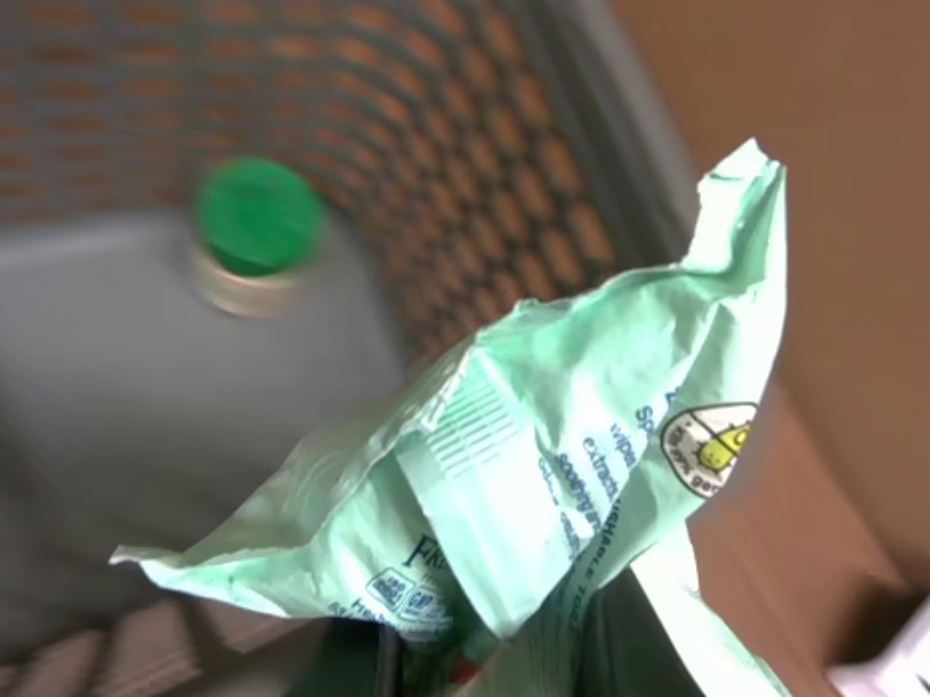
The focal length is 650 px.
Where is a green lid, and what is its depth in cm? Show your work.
Location: (258, 202)
Edges: (200, 217), (322, 217)
Span in pixels = 322 - 200 = 122 px
Actual span ≈ 6.6 cm
Depth = focal length · actual span / span in pixels = 650 · 6.6 / 122 = 35.2 cm
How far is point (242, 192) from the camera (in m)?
0.36
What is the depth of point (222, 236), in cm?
34.9
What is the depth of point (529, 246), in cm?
33.1
